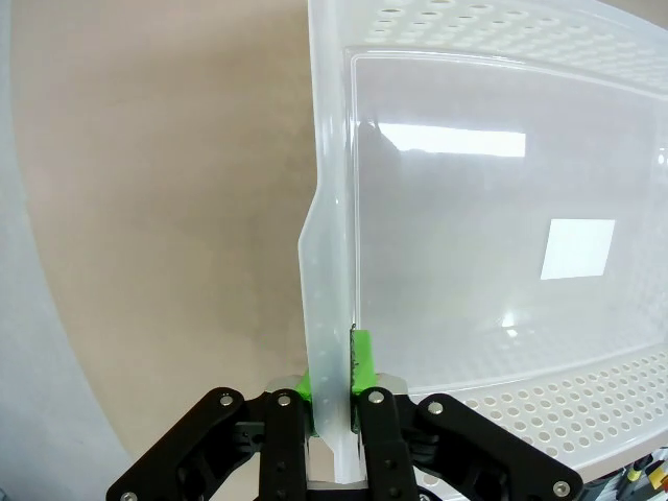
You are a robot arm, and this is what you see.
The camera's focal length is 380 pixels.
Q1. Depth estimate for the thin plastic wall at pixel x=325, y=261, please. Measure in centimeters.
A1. 10.4cm

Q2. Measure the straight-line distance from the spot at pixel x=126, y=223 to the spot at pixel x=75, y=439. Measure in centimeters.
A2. 21.7cm

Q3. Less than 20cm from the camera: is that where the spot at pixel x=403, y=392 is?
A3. yep

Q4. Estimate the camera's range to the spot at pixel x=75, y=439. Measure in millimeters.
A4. 239mm

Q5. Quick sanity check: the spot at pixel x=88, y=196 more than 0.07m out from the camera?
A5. yep

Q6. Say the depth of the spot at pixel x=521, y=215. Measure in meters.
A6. 0.176m

